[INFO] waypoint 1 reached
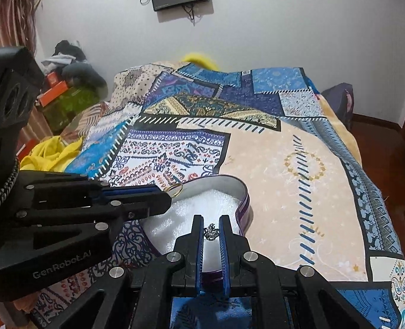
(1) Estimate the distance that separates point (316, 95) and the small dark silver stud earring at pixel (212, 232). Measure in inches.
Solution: 22.5
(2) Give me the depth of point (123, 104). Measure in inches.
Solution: 20.9
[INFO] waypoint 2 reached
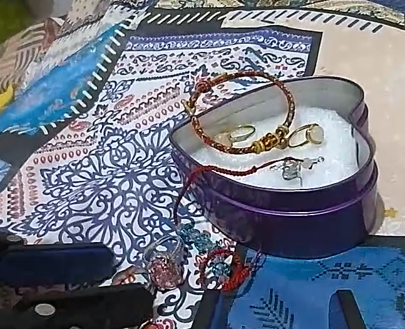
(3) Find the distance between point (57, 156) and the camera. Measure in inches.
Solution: 10.0
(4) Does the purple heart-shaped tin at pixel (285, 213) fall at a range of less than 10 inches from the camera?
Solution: Yep.
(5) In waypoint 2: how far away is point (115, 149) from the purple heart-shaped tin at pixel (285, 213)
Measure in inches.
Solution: 5.5
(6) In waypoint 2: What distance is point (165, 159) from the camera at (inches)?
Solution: 9.0
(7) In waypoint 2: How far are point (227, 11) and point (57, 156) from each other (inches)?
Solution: 7.5
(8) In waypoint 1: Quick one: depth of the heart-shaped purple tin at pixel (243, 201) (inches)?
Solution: 5.6
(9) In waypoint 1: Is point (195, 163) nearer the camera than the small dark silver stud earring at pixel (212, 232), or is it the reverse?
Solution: small dark silver stud earring at pixel (212, 232)
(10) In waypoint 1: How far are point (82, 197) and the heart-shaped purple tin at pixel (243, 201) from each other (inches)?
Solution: 5.0
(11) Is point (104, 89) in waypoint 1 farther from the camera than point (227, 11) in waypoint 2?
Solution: Yep.
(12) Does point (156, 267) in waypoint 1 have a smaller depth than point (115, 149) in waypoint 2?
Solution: Yep.
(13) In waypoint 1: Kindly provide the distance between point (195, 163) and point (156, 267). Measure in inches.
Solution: 7.2
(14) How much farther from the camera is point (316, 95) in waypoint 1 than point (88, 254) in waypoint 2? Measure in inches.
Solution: 12.5
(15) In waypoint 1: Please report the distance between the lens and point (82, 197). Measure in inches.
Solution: 4.6
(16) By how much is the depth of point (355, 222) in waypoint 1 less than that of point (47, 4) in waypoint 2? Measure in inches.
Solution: 60.6
